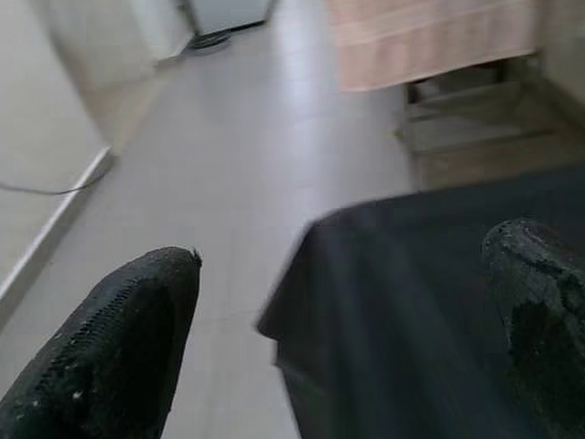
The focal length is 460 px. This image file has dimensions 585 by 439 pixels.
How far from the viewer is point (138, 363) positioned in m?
0.074

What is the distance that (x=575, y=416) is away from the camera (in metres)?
0.070

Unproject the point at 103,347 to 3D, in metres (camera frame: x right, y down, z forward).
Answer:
(-0.027, 0.018, 0.067)

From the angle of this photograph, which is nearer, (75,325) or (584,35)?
(75,325)

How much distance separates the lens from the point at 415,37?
2.491 ft

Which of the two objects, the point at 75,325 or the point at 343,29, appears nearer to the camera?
the point at 75,325

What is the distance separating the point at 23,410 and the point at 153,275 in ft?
0.093

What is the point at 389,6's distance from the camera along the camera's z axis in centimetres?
73.3

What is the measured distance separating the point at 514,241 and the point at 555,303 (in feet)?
0.053

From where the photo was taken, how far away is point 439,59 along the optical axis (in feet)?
2.548

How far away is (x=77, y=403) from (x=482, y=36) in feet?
2.767

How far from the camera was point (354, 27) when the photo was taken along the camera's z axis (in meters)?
0.755

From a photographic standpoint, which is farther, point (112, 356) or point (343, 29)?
point (343, 29)

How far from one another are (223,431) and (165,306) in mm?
873

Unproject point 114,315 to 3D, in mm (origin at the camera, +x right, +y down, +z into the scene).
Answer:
(-27, 15, 72)

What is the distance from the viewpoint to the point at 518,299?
0.269 ft

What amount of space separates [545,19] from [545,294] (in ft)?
2.733

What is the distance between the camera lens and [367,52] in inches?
30.56

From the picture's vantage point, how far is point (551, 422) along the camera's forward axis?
0.250ft

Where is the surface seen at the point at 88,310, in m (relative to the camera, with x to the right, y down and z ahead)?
(-0.032, 0.014, 0.073)
